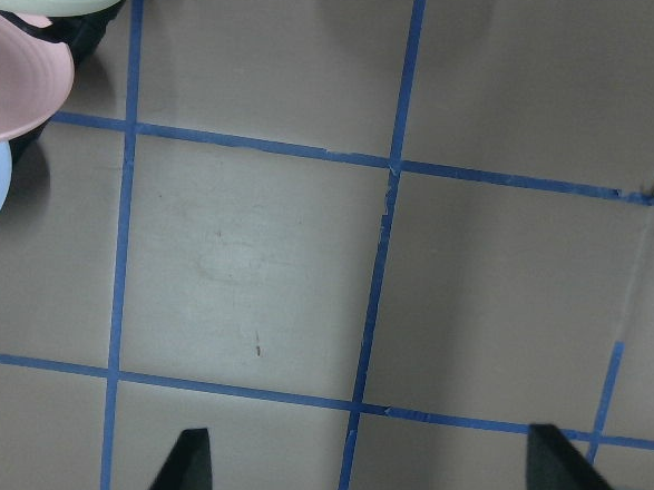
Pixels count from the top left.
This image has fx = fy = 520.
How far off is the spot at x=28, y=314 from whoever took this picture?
49.6 centimetres.

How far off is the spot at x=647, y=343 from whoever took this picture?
49.7 centimetres.

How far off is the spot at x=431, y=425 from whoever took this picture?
51.4 centimetres.

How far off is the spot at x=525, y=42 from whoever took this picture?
44.9 centimetres.

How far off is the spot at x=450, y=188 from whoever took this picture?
47.2 centimetres.

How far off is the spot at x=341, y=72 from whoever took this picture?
45.5 centimetres.

